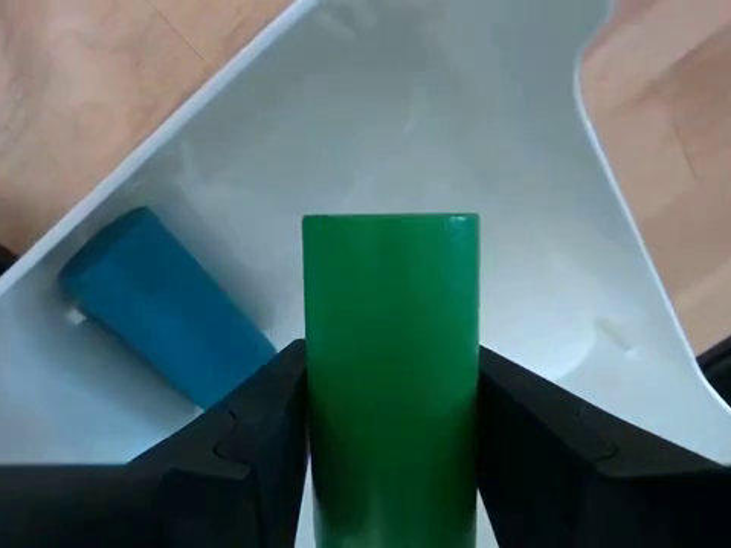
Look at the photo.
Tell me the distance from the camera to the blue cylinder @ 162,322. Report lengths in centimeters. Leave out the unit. 13.2
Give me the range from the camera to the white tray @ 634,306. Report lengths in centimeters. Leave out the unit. 19.4
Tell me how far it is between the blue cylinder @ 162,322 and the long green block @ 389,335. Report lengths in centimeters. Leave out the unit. 8.5
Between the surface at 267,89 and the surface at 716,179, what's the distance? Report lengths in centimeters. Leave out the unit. 16.2
